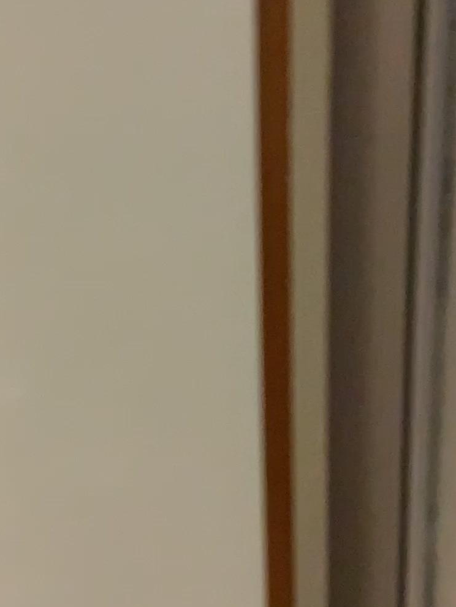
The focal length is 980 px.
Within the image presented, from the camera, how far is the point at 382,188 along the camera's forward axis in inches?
23.8

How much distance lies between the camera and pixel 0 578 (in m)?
0.51

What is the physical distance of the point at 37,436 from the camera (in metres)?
0.48

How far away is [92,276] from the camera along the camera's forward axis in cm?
46

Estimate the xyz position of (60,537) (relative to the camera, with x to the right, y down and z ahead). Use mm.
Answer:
(-87, 122, 507)

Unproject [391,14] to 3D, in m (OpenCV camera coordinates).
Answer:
(0.09, -0.15, 0.52)

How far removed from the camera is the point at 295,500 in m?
0.92

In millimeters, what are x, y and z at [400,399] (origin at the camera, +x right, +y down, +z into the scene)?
(97, 55, 570)

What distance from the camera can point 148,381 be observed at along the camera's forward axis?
0.48 metres

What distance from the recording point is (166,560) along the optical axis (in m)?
0.52

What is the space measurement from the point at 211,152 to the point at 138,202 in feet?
0.13

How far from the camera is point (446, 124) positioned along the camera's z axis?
19.4 inches

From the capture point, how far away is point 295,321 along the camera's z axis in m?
0.74
